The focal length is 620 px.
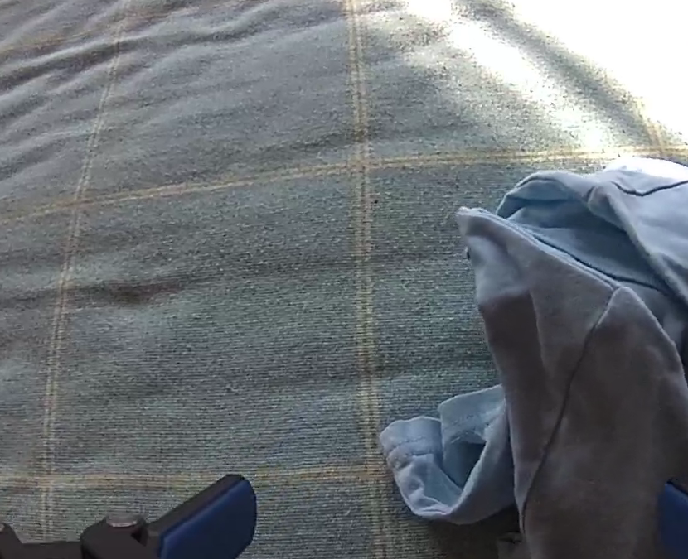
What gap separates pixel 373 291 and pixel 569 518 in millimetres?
136

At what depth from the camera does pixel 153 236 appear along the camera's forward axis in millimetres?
304

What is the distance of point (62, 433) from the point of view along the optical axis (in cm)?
26.8

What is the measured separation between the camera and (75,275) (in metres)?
0.30

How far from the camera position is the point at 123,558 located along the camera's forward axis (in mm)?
82

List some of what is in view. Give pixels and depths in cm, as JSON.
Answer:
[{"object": "green checked blanket", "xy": [134, 243], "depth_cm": 30.4}, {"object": "light blue garment", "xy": [617, 359], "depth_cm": 17.7}]

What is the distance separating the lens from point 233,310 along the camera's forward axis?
284mm

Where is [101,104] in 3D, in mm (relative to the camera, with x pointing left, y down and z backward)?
(151, -107, -349)

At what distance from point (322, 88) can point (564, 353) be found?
20.9cm

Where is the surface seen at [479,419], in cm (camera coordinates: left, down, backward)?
(-5.4, 5.6, -24.1)

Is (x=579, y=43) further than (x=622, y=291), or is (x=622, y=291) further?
(x=579, y=43)

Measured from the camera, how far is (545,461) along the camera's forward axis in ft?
0.61

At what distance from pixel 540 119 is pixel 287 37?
156mm

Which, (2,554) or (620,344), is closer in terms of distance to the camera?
(2,554)

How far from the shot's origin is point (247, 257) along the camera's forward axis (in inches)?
11.55

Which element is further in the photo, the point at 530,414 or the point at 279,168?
the point at 279,168

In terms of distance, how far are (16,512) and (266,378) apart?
14.3cm

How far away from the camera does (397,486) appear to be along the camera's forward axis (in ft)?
0.80
